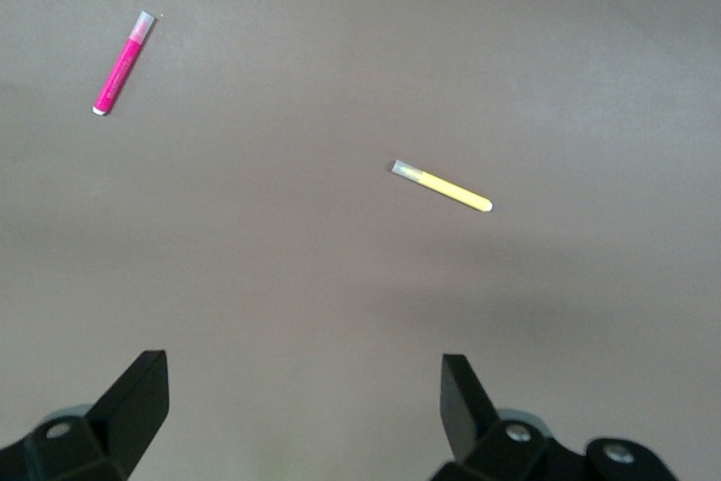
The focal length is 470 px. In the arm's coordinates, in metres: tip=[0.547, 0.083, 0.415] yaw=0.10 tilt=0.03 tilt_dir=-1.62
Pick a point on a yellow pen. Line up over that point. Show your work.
Yellow pen: at (413, 174)
Spot straight below the gripper: (330, 192)
Error right in the picture ~ 0.103 m
Error up in the picture ~ 0.023 m
Picture right, in the arm's axes = (cos(yaw), sin(yaw)) = (cos(0.10), sin(0.10)) = (0.995, 0.100)
Picture up, in the arm's axes = (-sin(yaw), cos(yaw)) = (-0.100, 0.995)
Move = error right * picture right + error up * picture up = 0.103 * (0.995, 0.100) + 0.023 * (-0.100, 0.995) = (0.100, 0.033) m
New position = tip + move = (0.547, 0.083) + (0.100, 0.033) = (0.647, 0.116) m
Length of the move = sqrt(0.100**2 + 0.033**2) = 0.105 m
Lined up already (within 0.02 m)? 0.105 >= 0.02, so no
